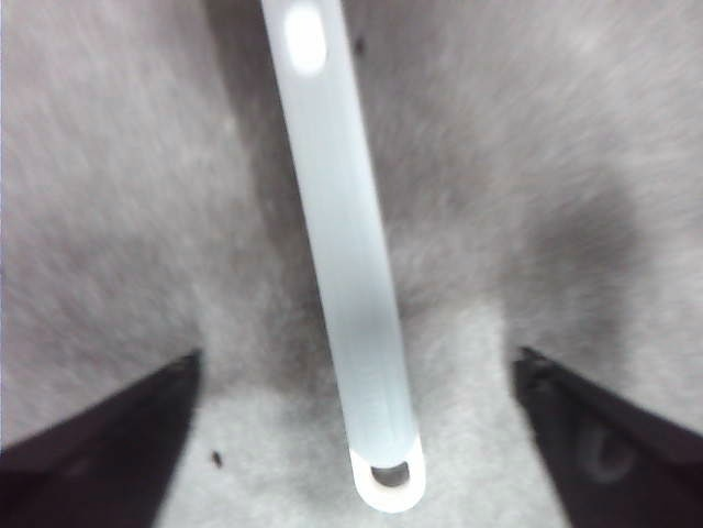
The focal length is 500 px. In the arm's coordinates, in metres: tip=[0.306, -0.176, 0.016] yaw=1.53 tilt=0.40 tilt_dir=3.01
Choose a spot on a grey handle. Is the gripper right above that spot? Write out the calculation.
Grey handle: pixel (345, 253)
Going straight down, the gripper lands at: (359, 365)
Offset right in the image ≈ -0.003 m
Offset up in the image ≈ 0.029 m
Image right, in the arm's axes = (cos(yaw), sin(yaw)) = (cos(1.53), sin(1.53)) = (0.041, 0.999)
Image up, in the arm's axes = (-sin(yaw), cos(yaw)) = (-0.999, 0.041)
Move = offset right × image right + offset up × image up = -0.003 × (0.041, 0.999) + 0.029 × (-0.999, 0.041) = (-0.029, -0.002) m
Target = tip + move = (0.306, -0.176) + (-0.029, -0.002) = (0.277, -0.178) m
Distance to move = √((-0.029)² + (-0.002)²) = 0.029 m
Lined up (within 0.02 m)? 0.029 ≥ 0.02, so no
